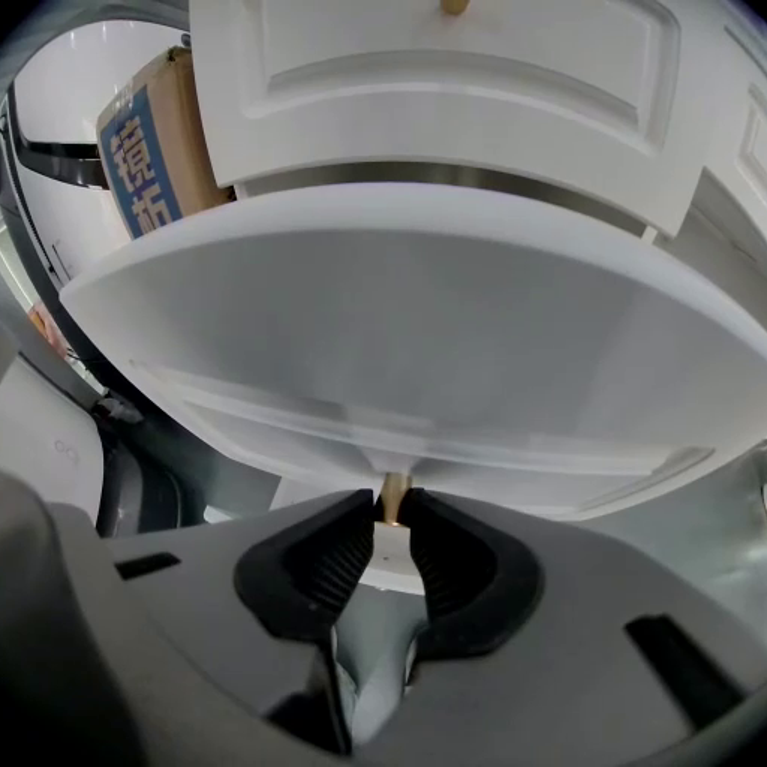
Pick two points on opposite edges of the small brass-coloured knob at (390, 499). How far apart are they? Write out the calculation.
Actual size ≈ 2.1 cm
Edge pixels: (383, 521), (400, 474)
Apparent size = √((400 − 383)² + (521 − 474)²) = 50 px
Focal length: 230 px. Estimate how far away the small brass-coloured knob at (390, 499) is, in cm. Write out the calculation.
Depth = focal length × actual size / apparent size = 230 × 2.1 / 50 = 9.7 cm
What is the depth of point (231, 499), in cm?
43.9
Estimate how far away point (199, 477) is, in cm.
46.9
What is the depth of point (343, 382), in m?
0.065
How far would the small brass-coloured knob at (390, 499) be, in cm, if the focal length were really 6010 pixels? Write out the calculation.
Depth = focal length × actual size / apparent size = 6010 × 2.1 / 50 = 252.4 cm
